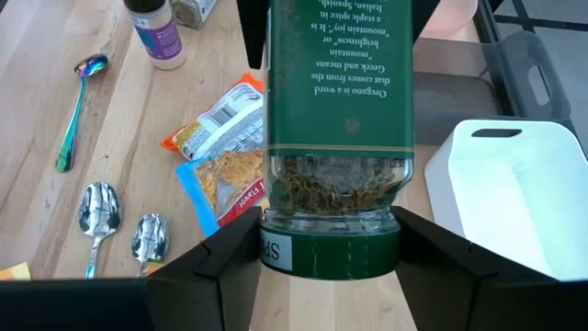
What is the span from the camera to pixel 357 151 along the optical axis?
0.259ft

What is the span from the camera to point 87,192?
0.306 m

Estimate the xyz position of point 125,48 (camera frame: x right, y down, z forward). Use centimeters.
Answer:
(-23.7, -16.6, 41.0)

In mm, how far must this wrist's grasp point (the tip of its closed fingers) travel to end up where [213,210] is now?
194

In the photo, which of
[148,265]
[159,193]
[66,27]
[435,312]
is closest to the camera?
[435,312]

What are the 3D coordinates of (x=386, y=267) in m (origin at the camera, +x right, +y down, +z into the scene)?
(0.025, 0.027, 0.081)

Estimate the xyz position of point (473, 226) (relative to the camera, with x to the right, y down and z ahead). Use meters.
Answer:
(0.209, 0.069, 0.346)

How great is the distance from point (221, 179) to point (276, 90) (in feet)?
0.734

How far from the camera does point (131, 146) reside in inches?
13.89

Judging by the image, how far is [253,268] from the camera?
86 mm

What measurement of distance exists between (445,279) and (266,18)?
0.087 meters

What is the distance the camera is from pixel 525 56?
0.380 m

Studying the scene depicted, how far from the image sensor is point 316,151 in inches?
3.05

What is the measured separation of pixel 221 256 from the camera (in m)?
0.068

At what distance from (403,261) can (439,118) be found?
29.6 centimetres

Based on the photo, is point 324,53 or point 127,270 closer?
point 324,53

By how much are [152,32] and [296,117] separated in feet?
1.133

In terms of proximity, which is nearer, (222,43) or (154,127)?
(154,127)

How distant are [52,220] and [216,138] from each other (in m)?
0.192

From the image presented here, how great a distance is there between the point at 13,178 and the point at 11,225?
0.055 meters

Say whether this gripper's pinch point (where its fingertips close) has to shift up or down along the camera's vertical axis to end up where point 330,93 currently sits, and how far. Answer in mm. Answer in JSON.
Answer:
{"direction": "up", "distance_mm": 38}

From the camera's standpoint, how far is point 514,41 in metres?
0.385

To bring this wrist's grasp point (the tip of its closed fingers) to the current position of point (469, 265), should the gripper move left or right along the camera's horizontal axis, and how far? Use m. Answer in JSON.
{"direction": "right", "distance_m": 0.027}

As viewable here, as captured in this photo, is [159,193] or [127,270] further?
[159,193]

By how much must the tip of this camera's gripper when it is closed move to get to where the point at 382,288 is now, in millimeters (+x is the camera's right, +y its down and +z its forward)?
(82, 109, 204)

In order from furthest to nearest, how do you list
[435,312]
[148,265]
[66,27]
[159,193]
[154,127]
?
[66,27], [154,127], [159,193], [148,265], [435,312]

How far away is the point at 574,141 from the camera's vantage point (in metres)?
0.308
